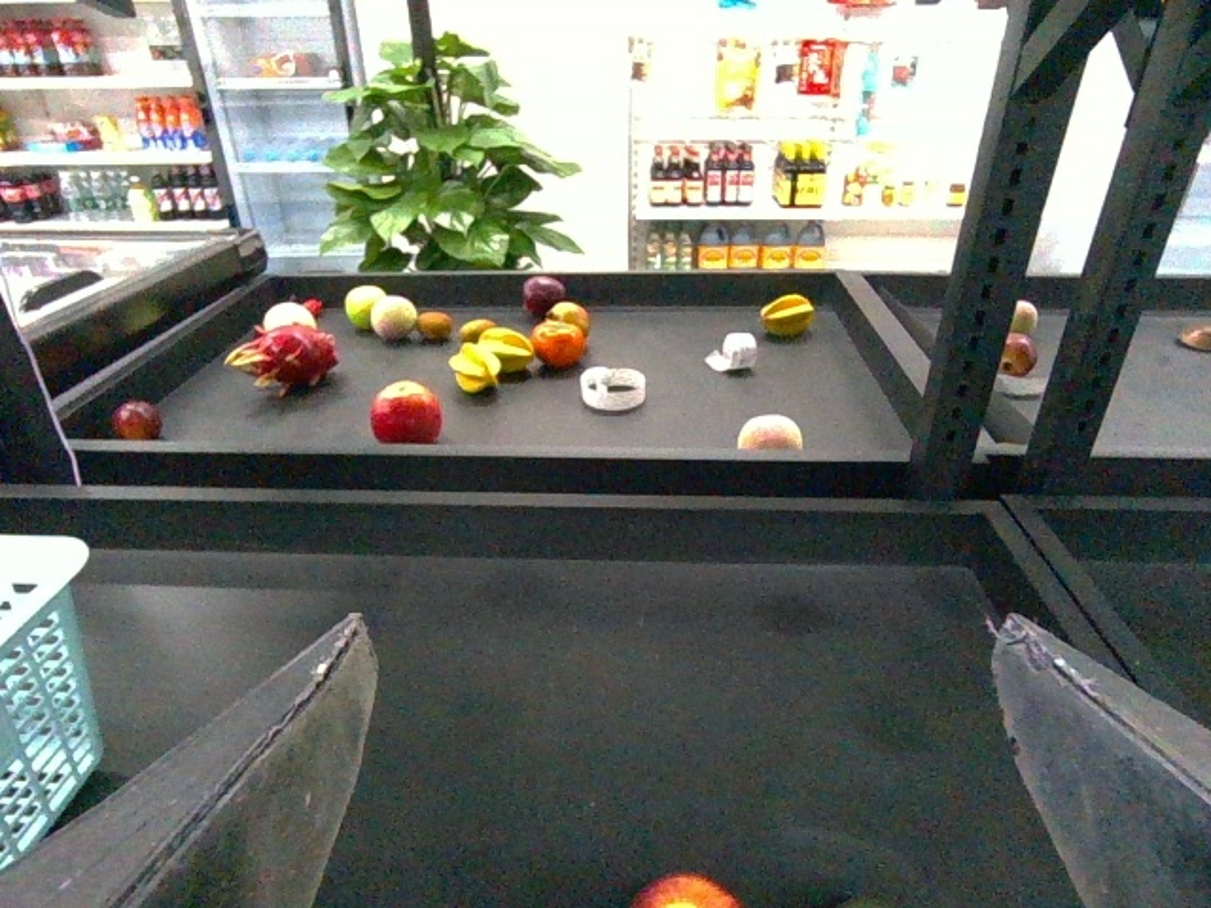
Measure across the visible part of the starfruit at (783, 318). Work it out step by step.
Physical size ≈ 8.8 cm
Edge pixels: (764, 328), (810, 305)
Size in the image = sqrt((810 - 764)^2 + (328 - 305)^2) = 51 px
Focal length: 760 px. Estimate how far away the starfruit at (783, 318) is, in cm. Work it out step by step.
Depth = focal length * physical size / size in the image = 760 * 8.8 / 51 = 131.1 cm
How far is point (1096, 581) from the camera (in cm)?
76.6
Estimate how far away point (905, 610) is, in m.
0.746
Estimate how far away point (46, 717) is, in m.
0.521
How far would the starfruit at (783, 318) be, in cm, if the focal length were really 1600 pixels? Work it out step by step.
Depth = focal length * physical size / size in the image = 1600 * 8.8 / 51 = 276.1 cm
